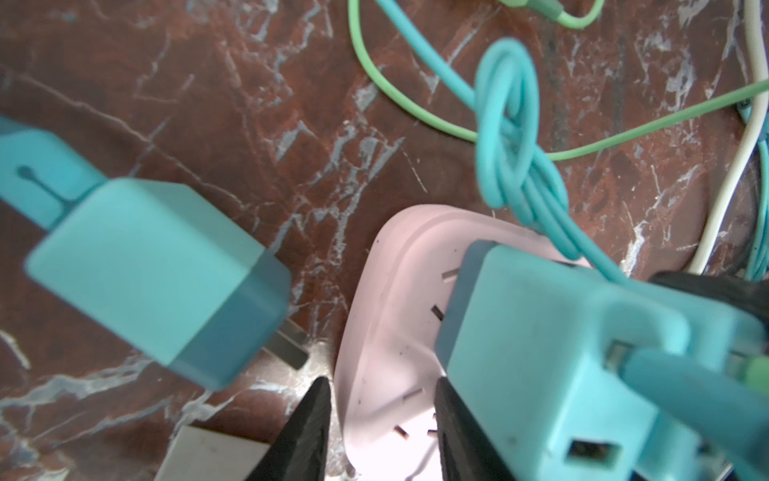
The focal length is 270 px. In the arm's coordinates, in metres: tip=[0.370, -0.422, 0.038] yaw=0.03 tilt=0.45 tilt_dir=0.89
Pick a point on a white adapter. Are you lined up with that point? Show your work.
White adapter: pixel (388, 371)
Going straight down, the gripper lands at: (380, 395)
Error right in the picture ≈ 0.002 m
Error up in the picture ≈ 0.010 m
Picture right, in the arm's axes = (cos(yaw), sin(yaw)) = (cos(0.03), sin(0.03)) = (1.000, 0.030)
Picture up, in the arm's axes = (-sin(yaw), cos(yaw)) = (-0.030, 1.000)
Move = error right · picture right + error up · picture up = 0.002 · (1.000, 0.030) + 0.010 · (-0.030, 1.000) = (0.002, 0.010) m
Goal = tip + move = (0.370, -0.422) + (0.002, 0.010) = (0.372, -0.412) m
Length of the move = √(0.002² + 0.010²) = 0.010 m
Lined up (within 0.02 m)? 0.010 < 0.02, so yes
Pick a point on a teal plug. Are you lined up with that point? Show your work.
Teal plug: pixel (142, 256)
Going straight down, the gripper lands at: (380, 395)
Error right in the picture ≈ -0.056 m
Error up in the picture ≈ 0.052 m
Picture right, in the arm's axes = (cos(yaw), sin(yaw)) = (cos(0.03), sin(0.03)) = (1.000, 0.030)
Picture up, in the arm's axes = (-sin(yaw), cos(yaw)) = (-0.030, 1.000)
Move = error right · picture right + error up · picture up = -0.056 · (1.000, 0.030) + 0.052 · (-0.030, 1.000) = (-0.058, 0.050) m
Goal = tip + move = (0.370, -0.422) + (-0.058, 0.050) = (0.312, -0.372) m
Length of the move = √((-0.058)² + 0.050²) = 0.077 m
Lined up (within 0.02 m)? 0.077 ≥ 0.02, so no
